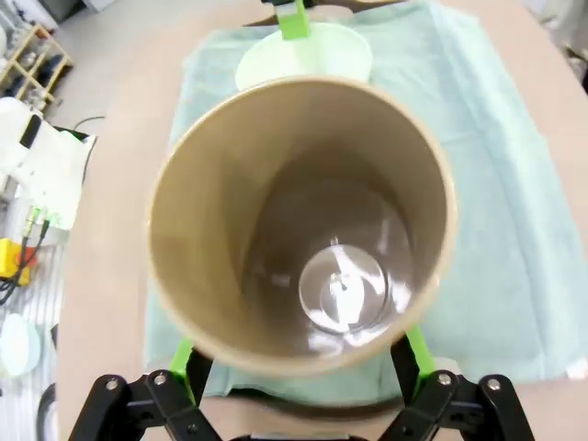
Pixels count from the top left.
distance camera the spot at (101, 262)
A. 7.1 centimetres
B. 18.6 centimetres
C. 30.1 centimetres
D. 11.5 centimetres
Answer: C.
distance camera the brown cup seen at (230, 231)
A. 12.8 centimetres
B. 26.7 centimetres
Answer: A.
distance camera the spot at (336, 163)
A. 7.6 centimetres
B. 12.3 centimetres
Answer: B.
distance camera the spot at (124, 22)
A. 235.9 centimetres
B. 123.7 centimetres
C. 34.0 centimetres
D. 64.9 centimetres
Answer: A.
